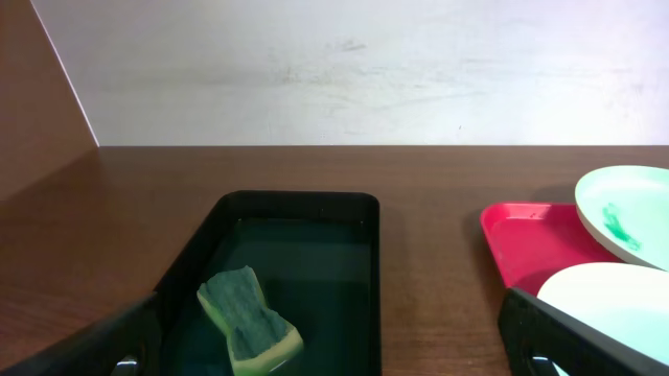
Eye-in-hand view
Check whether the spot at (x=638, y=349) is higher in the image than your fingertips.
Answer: no
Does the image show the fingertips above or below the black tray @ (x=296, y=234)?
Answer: below
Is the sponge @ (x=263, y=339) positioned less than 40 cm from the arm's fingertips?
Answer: yes
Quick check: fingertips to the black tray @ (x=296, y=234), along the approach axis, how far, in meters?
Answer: 0.265
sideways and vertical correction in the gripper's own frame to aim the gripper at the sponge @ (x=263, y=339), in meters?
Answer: 0.054 to the left and 0.143 down
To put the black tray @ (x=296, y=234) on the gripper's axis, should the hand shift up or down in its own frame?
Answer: down
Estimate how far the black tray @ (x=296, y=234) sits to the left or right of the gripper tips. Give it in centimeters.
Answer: 4.7 to the left
